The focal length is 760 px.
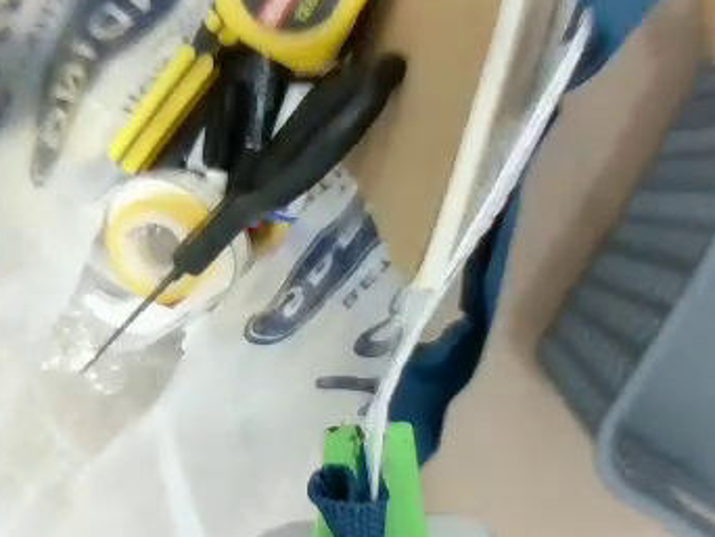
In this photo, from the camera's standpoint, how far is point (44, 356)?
13.89 inches

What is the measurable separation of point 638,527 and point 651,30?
282mm

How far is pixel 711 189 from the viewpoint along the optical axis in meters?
0.278

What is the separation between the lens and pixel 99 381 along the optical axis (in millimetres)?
360

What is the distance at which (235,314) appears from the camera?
355 mm

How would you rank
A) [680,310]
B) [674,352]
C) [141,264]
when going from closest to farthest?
1. [680,310]
2. [141,264]
3. [674,352]

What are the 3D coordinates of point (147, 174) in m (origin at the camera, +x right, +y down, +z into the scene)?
(-0.091, -0.041, 0.317)

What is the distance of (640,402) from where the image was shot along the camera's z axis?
0.396 metres

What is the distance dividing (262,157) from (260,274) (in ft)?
0.258

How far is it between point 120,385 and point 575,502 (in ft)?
0.851

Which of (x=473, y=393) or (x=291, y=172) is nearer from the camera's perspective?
(x=291, y=172)

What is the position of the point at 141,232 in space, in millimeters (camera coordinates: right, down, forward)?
(-94, -16, 318)

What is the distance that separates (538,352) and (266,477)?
15.3cm

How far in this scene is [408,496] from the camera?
121 mm

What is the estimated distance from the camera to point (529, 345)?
0.386 m

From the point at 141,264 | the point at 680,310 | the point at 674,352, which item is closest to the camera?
the point at 680,310

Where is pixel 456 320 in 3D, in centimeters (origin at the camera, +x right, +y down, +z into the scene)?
(4.6, 2.4, 34.8)

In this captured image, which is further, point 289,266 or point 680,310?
point 289,266

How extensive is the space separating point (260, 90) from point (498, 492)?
9.84 inches

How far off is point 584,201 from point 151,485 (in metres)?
0.265

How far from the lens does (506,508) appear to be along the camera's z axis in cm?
40.1

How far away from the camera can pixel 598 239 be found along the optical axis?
0.379 metres
